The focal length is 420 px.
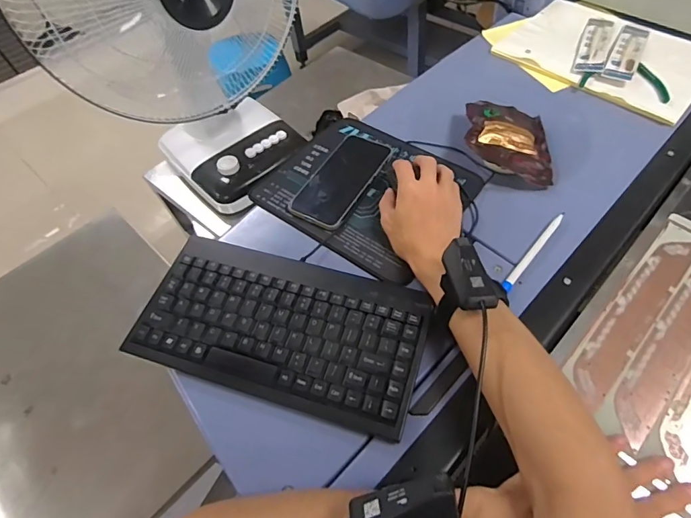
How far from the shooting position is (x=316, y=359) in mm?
416

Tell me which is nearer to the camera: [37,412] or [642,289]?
[642,289]

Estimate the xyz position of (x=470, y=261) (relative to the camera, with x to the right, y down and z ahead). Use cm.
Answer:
(11.4, 0.1, 37.6)

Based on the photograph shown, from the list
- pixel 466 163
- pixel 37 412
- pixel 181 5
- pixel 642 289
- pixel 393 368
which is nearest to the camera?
pixel 393 368

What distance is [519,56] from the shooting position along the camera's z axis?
26.71 inches

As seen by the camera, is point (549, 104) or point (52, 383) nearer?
point (549, 104)

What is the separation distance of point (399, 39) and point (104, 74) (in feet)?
6.558

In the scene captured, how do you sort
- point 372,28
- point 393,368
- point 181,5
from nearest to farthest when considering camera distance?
point 393,368
point 181,5
point 372,28

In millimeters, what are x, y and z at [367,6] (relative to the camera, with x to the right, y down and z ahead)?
(73, -808, 1313)

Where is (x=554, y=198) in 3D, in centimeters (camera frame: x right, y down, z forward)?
(26.7, -7.8, 51.8)

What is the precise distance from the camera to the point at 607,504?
25.7 centimetres

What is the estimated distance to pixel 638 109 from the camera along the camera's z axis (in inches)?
23.09

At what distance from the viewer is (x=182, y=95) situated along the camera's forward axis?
797mm

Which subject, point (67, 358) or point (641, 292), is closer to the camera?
point (641, 292)

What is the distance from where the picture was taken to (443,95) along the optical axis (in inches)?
25.72

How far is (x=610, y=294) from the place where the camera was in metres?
0.442

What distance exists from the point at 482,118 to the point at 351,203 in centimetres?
23.7

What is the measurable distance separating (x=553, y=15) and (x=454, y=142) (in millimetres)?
366

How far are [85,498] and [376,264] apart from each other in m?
0.553

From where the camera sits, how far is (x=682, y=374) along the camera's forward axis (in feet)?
1.285

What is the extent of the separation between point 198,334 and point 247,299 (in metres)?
0.058

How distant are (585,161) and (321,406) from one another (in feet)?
1.510

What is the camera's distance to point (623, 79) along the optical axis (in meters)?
0.613
